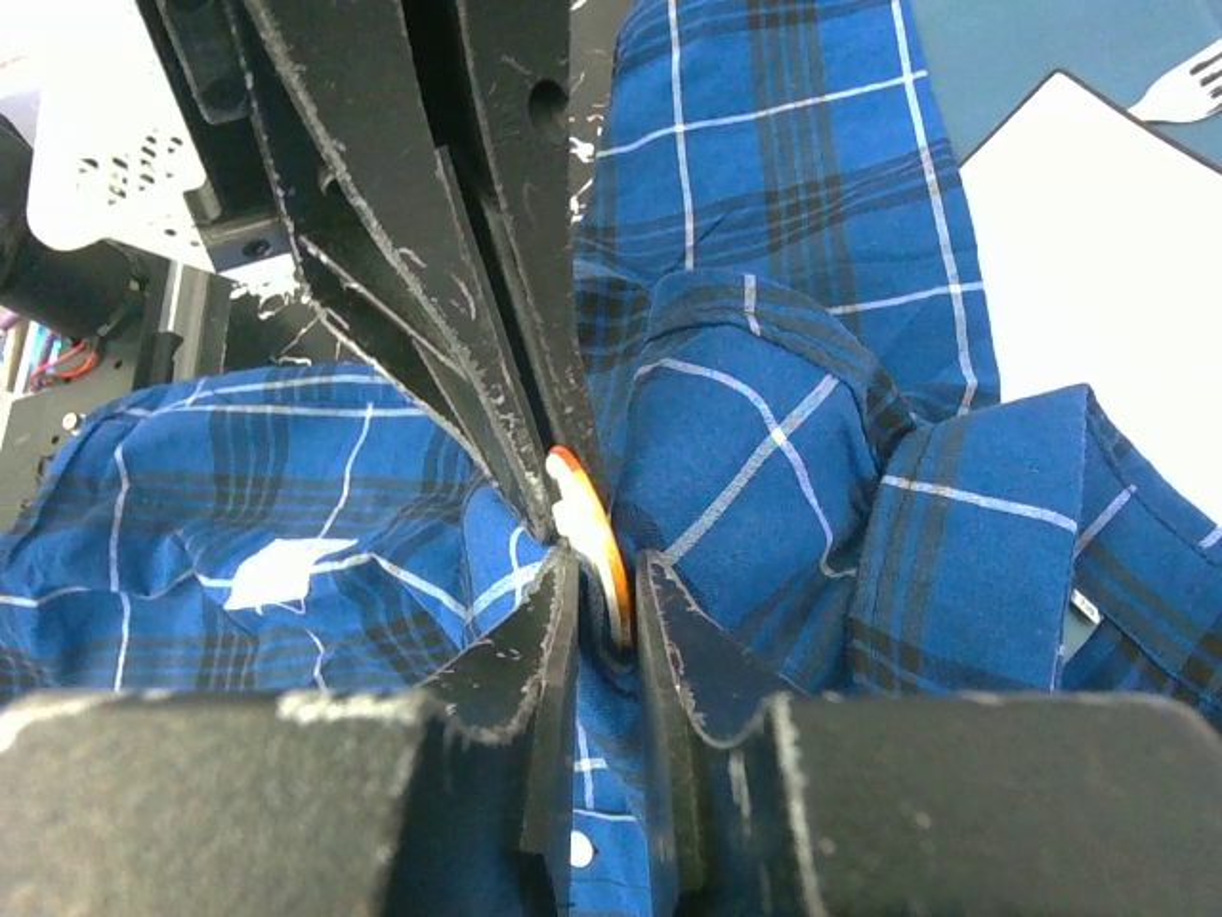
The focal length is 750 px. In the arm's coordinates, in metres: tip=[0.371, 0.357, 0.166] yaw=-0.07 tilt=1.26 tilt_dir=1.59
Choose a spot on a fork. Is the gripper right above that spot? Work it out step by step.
Fork: at (1186, 94)
Going straight down, the gripper lands at: (609, 564)
Error right in the image ≈ 0.202 m
Error up in the image ≈ 0.209 m
Image right, in the arm's axes = (cos(yaw), sin(yaw)) = (cos(-0.07), sin(-0.07)) = (0.998, -0.070)
Image up, in the arm's axes = (-sin(yaw), cos(yaw)) = (0.070, 0.998)
Move = error right × image right + error up × image up = 0.202 × (0.998, -0.070) + 0.209 × (0.070, 0.998) = (0.216, 0.194) m
Goal = tip + move = (0.371, 0.357) + (0.216, 0.194) = (0.587, 0.551) m
Distance to move = √(0.216² + 0.194²) = 0.290 m
Lined up (within 0.02 m)? 0.290 ≥ 0.02, so no
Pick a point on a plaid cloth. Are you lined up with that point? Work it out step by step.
Plaid cloth: at (888, 530)
Going straight down, the gripper lands at: (609, 564)
Error right in the image ≈ 0.059 m
Error up in the image ≈ 0.021 m
Image right, in the arm's axes = (cos(yaw), sin(yaw)) = (cos(-0.07), sin(-0.07)) = (0.998, -0.070)
Image up, in the arm's axes = (-sin(yaw), cos(yaw)) = (0.070, 0.998)
Move = error right × image right + error up × image up = 0.059 × (0.998, -0.070) + 0.021 × (0.070, 0.998) = (0.060, 0.017) m
Goal = tip + move = (0.371, 0.357) + (0.060, 0.017) = (0.431, 0.374) m
Distance to move = √(0.060² + 0.017²) = 0.062 m
Lined up (within 0.02 m)? 0.062 ≥ 0.02, so no
